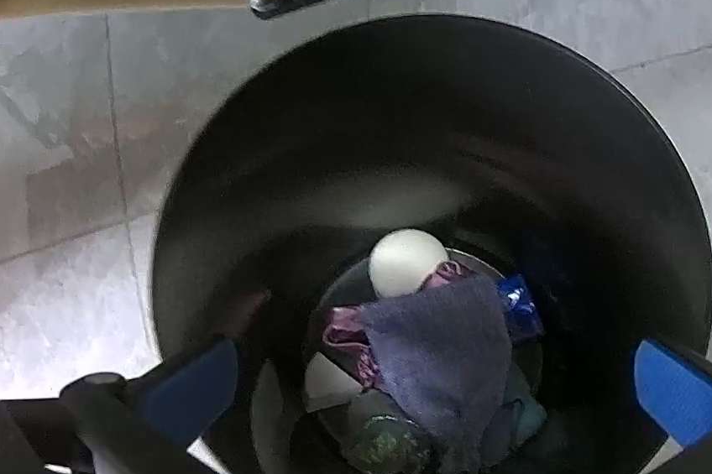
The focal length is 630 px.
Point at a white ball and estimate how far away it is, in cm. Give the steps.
Position in the image: (407, 263)
Endpoints: (375, 290), (429, 234)
Span in pixels = √((429 - 375)² + (290 - 234)²) = 78 px
True span ≈ 5.9 cm
Depth = focal length · true span / span in pixels = 630 · 5.9 / 78 = 47.7 cm
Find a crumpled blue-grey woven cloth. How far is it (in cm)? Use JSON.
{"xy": [442, 361], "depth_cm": 39.9}
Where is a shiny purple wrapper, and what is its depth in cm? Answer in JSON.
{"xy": [350, 326], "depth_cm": 44.2}
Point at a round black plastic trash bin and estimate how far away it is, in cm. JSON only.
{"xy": [619, 163], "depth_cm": 28.4}
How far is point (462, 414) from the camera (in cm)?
39.0
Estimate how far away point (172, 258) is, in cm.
23.0
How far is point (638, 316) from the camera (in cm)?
29.6
